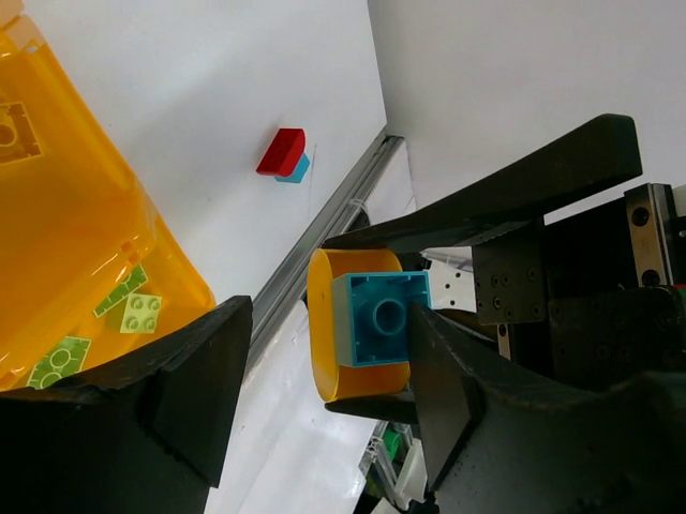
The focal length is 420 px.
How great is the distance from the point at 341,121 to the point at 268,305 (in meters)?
0.278

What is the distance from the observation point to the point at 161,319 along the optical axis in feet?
1.193

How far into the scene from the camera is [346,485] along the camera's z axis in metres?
0.852

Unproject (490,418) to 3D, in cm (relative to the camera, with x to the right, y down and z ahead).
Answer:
(2.2, 2.4, 6.3)

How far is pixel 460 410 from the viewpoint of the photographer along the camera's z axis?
2.98 inches

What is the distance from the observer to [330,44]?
1.765 ft

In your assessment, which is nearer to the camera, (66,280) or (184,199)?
(66,280)

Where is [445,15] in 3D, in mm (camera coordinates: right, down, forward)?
(150, -361, 613)

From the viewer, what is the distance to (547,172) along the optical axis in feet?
0.460

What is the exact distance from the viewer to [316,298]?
0.184 m

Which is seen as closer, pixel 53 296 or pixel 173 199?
pixel 53 296

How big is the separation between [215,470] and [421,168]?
778 mm

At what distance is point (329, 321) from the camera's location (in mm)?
169

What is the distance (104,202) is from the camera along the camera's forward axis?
0.284 meters

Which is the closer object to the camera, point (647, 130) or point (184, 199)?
point (184, 199)

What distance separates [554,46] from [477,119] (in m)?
0.155

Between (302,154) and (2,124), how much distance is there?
0.286 meters

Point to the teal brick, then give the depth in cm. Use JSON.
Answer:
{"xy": [381, 318], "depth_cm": 15.4}
